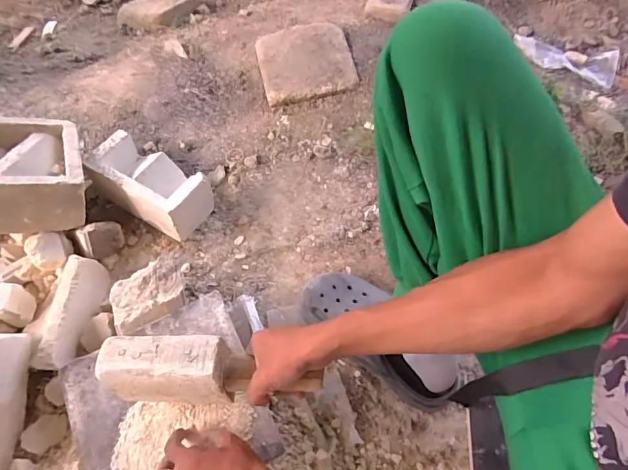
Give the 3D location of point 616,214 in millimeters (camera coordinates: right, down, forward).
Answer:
(209, -15, 297)

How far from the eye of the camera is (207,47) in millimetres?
1058

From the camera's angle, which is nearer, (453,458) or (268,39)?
(453,458)

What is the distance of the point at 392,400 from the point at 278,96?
0.624 meters

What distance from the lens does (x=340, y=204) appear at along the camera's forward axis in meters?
0.815

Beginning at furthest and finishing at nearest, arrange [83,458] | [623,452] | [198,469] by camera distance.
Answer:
1. [83,458]
2. [198,469]
3. [623,452]

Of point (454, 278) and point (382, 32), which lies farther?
point (382, 32)

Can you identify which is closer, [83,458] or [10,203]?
[83,458]

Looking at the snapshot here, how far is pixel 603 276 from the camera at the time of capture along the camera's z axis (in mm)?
319

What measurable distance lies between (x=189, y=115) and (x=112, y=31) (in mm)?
645

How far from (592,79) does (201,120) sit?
876 millimetres

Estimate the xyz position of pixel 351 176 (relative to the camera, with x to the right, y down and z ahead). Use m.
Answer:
(0.075, -0.115, 0.848)

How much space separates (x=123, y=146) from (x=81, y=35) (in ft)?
2.694

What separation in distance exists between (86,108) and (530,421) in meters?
0.964

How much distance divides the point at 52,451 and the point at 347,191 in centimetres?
61.8

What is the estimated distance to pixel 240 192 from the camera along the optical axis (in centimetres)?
82.9

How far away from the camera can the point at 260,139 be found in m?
0.879

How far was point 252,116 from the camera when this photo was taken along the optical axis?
909 mm

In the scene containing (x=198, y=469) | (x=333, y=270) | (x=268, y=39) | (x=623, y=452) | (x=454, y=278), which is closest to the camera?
(x=623, y=452)

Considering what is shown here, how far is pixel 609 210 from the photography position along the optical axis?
0.988 feet

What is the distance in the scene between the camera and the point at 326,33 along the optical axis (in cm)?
94.7

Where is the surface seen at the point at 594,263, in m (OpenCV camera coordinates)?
(0.205, 0.021, 0.315)

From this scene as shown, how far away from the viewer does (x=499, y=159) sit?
1.259 ft
